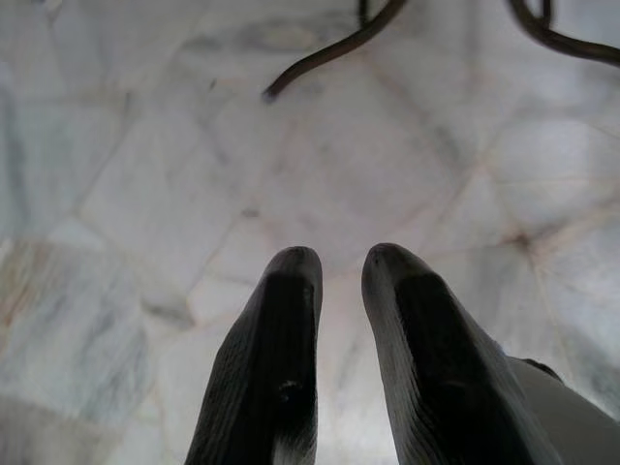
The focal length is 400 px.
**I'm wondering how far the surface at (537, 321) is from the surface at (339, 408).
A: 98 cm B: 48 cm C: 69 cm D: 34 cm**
D

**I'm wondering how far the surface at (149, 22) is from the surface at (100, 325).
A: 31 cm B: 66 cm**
B

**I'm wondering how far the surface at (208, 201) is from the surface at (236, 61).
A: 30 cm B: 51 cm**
A

